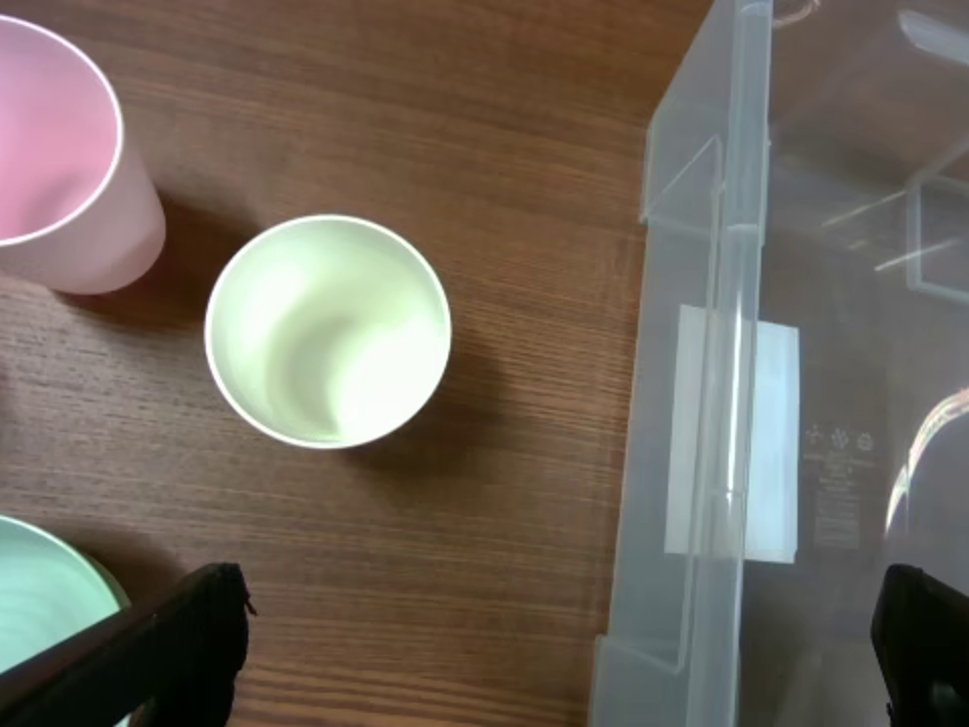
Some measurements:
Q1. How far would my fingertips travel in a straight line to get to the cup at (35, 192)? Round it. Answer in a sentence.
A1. The straight-line distance between the gripper tips and the cup at (35, 192) is 30 centimeters.

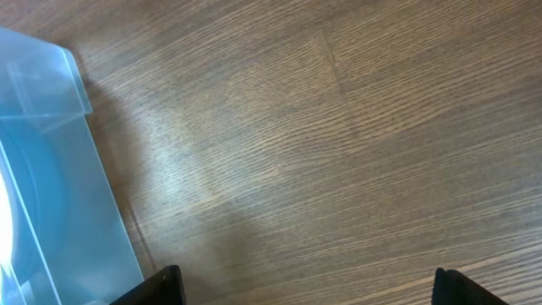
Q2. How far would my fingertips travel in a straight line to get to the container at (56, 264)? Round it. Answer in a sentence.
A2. The straight-line distance between the gripper tips and the container at (56, 264) is 24 centimeters.

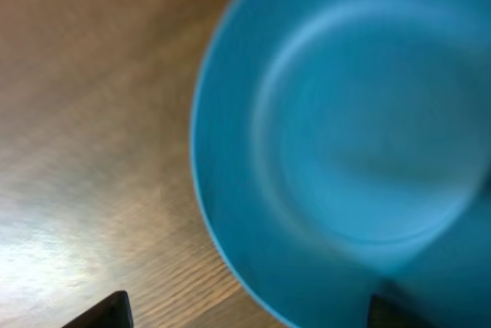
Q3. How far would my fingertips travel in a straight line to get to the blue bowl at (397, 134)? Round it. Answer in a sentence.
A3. The straight-line distance between the gripper tips and the blue bowl at (397, 134) is 15 centimeters.

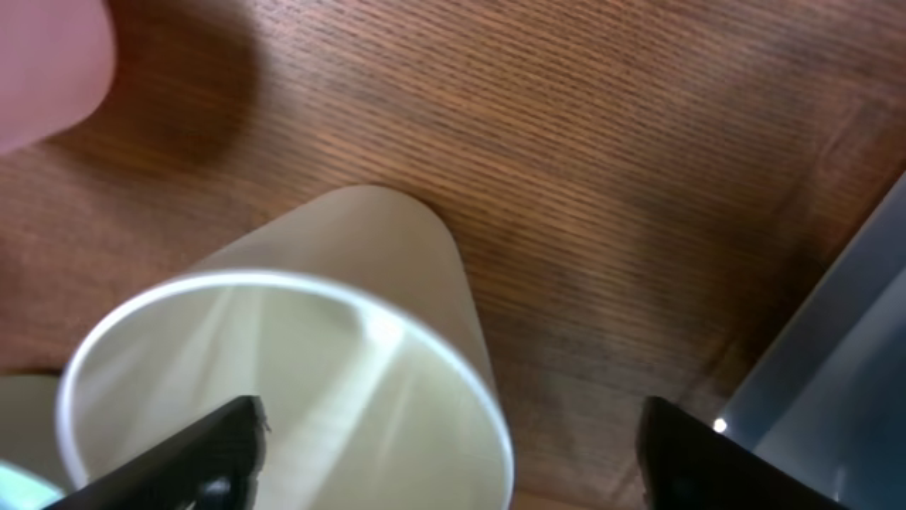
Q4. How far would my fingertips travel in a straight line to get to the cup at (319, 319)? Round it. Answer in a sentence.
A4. The straight-line distance between the gripper tips and the cup at (319, 319) is 7 centimeters.

